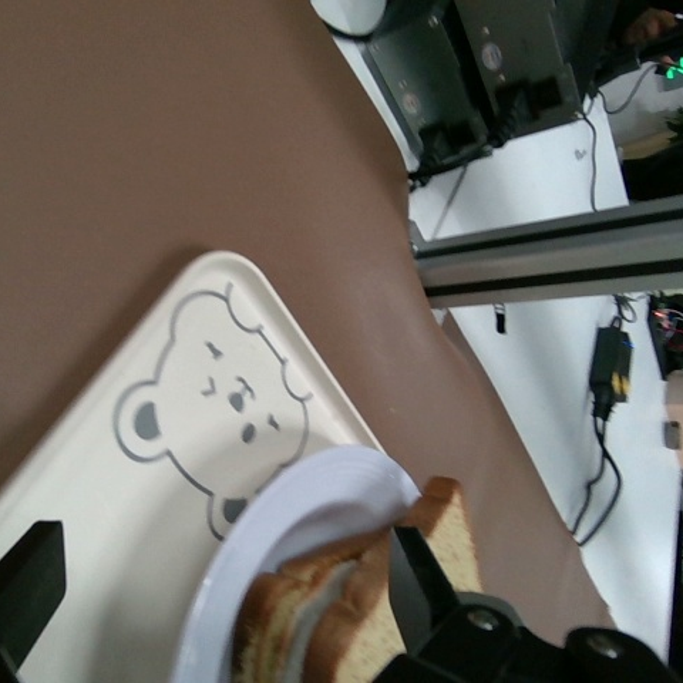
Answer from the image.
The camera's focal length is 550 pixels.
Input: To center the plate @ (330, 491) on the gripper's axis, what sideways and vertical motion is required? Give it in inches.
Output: right: 1.8; down: 1.0
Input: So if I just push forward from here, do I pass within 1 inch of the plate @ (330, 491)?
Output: No.
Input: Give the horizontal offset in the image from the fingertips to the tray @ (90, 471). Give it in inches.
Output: left: 2.4
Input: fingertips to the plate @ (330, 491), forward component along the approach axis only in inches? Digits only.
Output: 4.9
